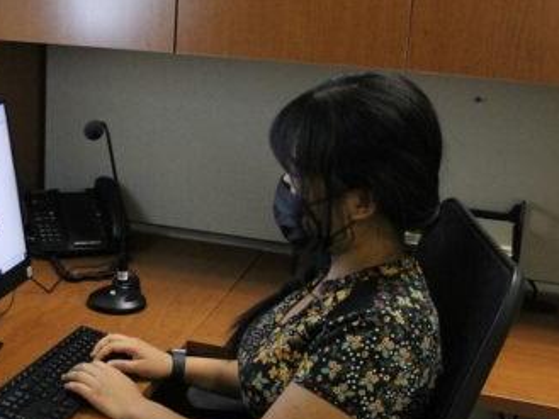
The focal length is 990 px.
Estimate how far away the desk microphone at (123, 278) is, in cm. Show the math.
Edges: (104, 120), (108, 314)
Physical size across the line of sight ≈ 38.8 cm
Size in pixels = sqrt((108 - 104)^2 + (314 - 120)^2) = 194 px
Depth = focal length * physical size / size in pixels = 990 * 38.8 / 194 = 198.0 cm
